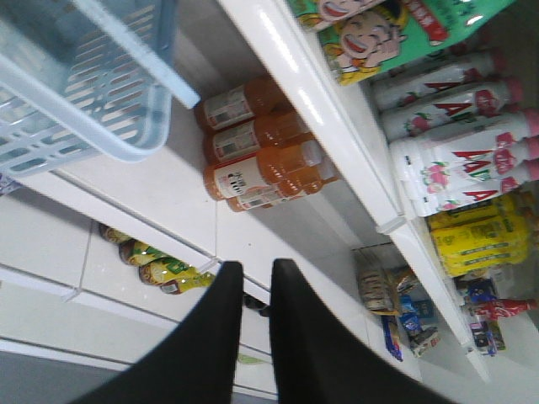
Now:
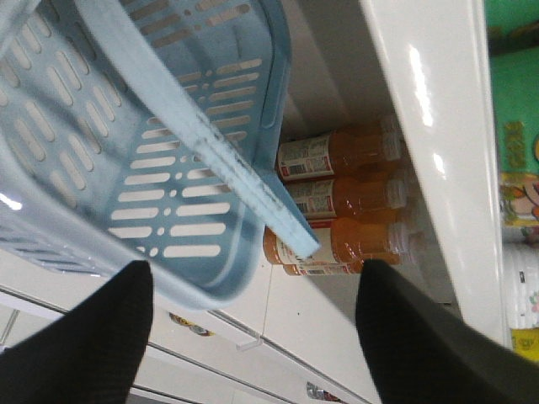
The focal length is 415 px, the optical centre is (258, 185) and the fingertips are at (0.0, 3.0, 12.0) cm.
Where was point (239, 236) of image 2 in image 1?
[151, 121]
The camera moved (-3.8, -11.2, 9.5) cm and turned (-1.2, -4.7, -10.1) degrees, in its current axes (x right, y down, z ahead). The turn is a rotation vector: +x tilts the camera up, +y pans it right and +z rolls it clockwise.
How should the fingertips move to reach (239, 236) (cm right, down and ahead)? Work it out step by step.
Match in image 1: (151, 121)
Lens distortion: small
Corrected for the turn = (151, 121) rotated by (1.2, 4.7, 10.1) degrees = (200, 99)
Disparity in y = 99 − 236 = -137 px
Pixels from centre = 99 − 185 = -86 px
Depth = (focal length × move down − pixels from centre × move ahead) ÷ disparity = (415 × (-11.2) − (-86) × 9.5) ÷ (-137) = (-4648 − (-817)) ÷ (-137) = -3831 ÷ (-137) = 28.0 cm
Right of the camera = (x − centre x) × depth ÷ focal length = (239 − 258) × 28.0 ÷ 415 = -1.3 cm
Down from the camera = (y − centre y) × depth ÷ focal length = (236 − 185) × 28.0 ÷ 415 = 3.4 cm
Offset = (right, down, depth) − fingertips = (-1.3, 3.4, 28.0) − (0.0, 3.0, 12.0) = (-1.3, 0.4, 16.0) cm
Between the fingers? no
